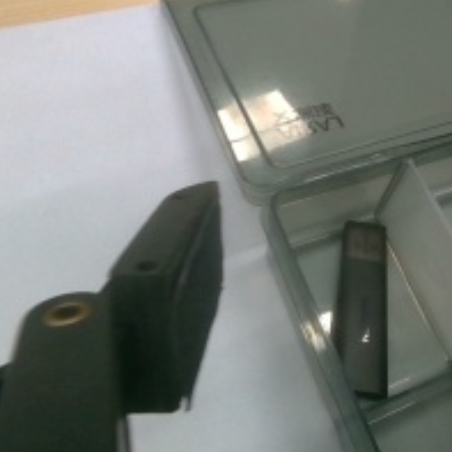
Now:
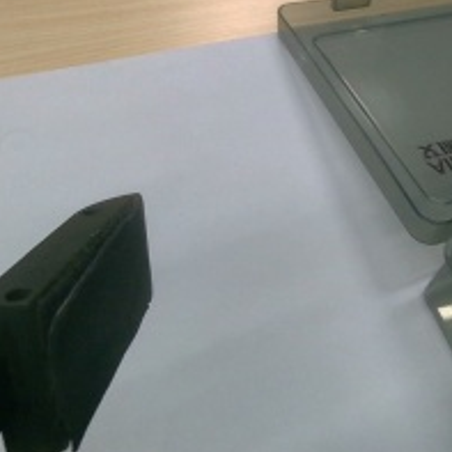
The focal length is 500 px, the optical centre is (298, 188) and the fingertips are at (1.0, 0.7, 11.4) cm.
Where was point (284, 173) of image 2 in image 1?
[146, 140]
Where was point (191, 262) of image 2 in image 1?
[45, 224]
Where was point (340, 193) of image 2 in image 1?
[200, 160]
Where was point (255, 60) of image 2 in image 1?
[135, 31]
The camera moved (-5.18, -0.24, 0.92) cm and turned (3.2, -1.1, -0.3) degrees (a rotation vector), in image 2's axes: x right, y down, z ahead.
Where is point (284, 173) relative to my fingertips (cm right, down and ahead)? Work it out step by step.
Match in image 1: (146, 140)
Lens distortion: small
With the camera's turn undone = (146, 140) rotated by (-3.2, 1.1, 0.3) degrees = (157, 167)
Shift in x = 157 - 284 = -127 px
Pixels from centre = 157 - 298 = -141 px
Depth = (focal length * move right - pixels from centre * move ahead) / shift = (500 * (-5.18) - (-141) * 0.92) / (-127) = (-2590 - (-129.72)) / (-127) = -2460.28 / (-127) = 19.4 cm
Right of the camera = (x - centre x) * depth / focal length = (284 - 298) * 19.4 / 500 = -0.5 cm
Down from the camera = (y - centre y) * depth / focal length = (173 - 188) * 19.4 / 500 = -0.6 cm
Offset = (right, down, depth) - fingertips = (-0.5, -0.6, 19.4) - (1.0, 0.7, 11.4) = (-1.5, -1.3, 8.0) cm
Between the fingers? no
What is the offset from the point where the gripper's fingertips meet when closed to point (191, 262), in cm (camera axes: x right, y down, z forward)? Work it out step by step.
Match in image 1: (45, 224)
Lens distortion: small
With the camera's turn undone = (45, 224) rotated by (-3.2, 1.1, 0.3) degrees = (55, 250)
Shift in x = 55 - 191 = -136 px
Pixels from centre = 55 - 298 = -243 px
Depth = (focal length * move right - pixels from centre * move ahead) / shift = (500 * (-5.18) - (-243) * 0.92) / (-136) = (-2590 - (-223.56)) / (-136) = -2366.44 / (-136) = 17.4 cm
Right of the camera = (x - centre x) * depth / focal length = (191 - 298) * 17.4 / 500 = -3.7 cm
Down from the camera = (y - centre y) * depth / focal length = (262 - 188) * 17.4 / 500 = 2.6 cm
Offset = (right, down, depth) - fingertips = (-3.7, 2.6, 17.4) - (1.0, 0.7, 11.4) = (-4.7, 1.9, 6.0) cm
Between the fingers? no
